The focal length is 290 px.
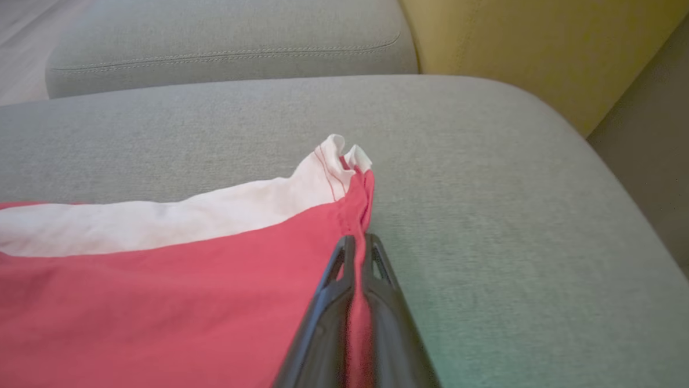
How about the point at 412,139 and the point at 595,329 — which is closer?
the point at 595,329

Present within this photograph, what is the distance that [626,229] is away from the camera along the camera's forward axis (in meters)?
0.18

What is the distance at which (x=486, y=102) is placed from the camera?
0.911 ft

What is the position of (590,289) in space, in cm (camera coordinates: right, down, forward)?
(14.2, 5.4, 15.1)

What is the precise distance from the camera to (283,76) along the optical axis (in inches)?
15.99

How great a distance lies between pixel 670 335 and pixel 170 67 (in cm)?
55.0

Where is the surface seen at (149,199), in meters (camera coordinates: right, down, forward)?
(-0.127, 0.004, 0.188)

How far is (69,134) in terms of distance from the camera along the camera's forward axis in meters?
0.24

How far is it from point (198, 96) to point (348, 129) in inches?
6.05

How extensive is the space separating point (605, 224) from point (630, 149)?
380 millimetres

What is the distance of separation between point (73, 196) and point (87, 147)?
0.06 meters

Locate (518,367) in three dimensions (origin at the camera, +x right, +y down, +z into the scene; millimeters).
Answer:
(83, 83, 125)

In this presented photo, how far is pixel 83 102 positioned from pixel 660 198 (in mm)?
732

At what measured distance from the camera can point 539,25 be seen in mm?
329

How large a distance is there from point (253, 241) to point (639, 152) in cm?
57.9

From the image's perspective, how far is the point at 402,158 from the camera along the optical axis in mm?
216

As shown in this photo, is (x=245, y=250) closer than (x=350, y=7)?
Yes

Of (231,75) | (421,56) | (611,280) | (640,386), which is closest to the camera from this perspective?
(640,386)

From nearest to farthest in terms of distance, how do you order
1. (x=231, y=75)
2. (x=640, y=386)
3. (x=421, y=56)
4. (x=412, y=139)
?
1. (x=640, y=386)
2. (x=412, y=139)
3. (x=231, y=75)
4. (x=421, y=56)

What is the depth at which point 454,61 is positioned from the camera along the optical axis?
1.323 feet

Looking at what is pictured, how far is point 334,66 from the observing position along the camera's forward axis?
40.8 cm

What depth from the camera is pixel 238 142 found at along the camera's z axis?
228 mm

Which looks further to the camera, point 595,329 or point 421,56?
point 421,56
